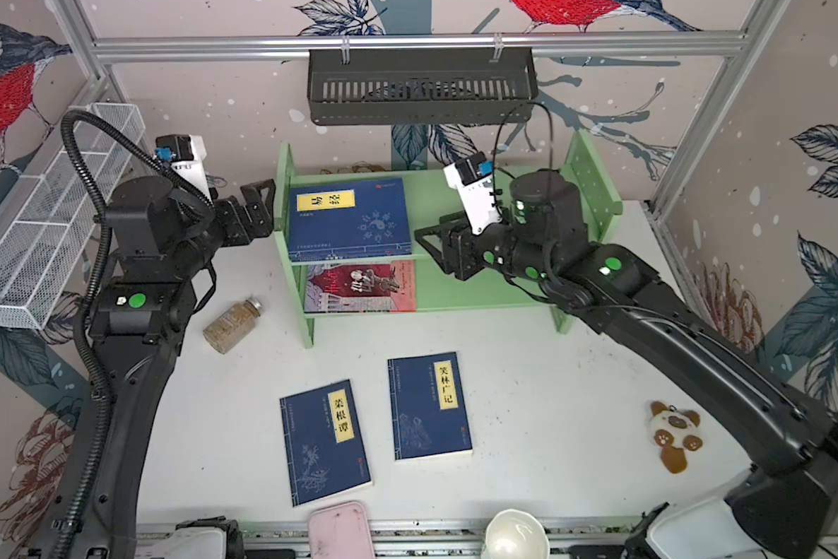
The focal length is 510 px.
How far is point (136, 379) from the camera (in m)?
0.454
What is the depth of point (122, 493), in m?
0.413
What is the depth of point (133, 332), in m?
0.471
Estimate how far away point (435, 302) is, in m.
0.908
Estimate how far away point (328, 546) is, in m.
0.747
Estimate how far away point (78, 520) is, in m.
0.387
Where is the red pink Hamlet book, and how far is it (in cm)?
(343, 287), 92.5 cm
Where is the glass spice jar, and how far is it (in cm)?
(222, 333), 95.9 cm
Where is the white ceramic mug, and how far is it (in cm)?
(516, 545), 75.8 cm
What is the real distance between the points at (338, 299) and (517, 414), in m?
0.375
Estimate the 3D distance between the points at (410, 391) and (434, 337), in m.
0.133
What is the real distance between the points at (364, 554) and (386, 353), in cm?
34.3
